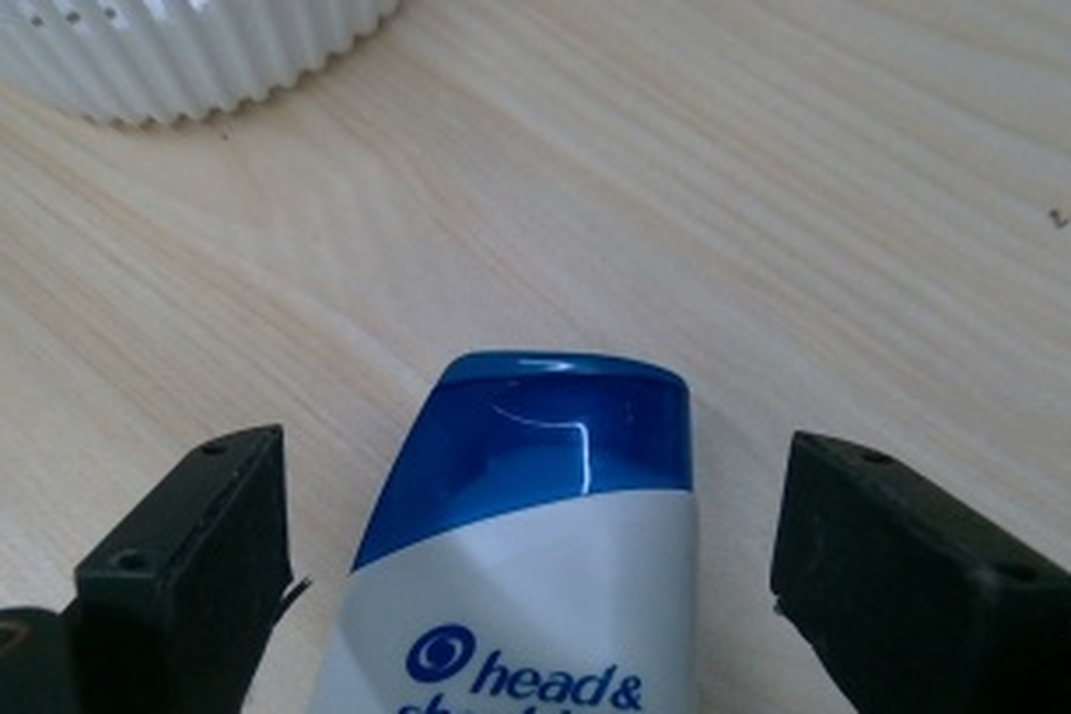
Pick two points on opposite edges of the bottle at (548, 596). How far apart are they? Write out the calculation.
Actual size ≈ 5.0 cm
Endpoints: (348, 596), (694, 596)
Size in pixels = 694 - 348 = 346 px
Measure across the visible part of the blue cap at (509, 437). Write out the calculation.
Actual size ≈ 4.8 cm
Endpoints: (392, 466), (688, 395)
Size in pixels = √((688 - 392)² + (466 - 395)²) = 304 px
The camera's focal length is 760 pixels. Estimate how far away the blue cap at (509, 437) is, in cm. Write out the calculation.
Depth = focal length · actual size / size in pixels = 760 · 4.8 / 304 = 12.0 cm
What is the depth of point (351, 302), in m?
0.160
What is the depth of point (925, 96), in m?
0.168
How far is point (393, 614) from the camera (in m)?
0.109
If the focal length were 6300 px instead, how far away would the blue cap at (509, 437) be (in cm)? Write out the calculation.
Depth = focal length · actual size / size in pixels = 6300 · 4.8 / 304 = 99.5 cm
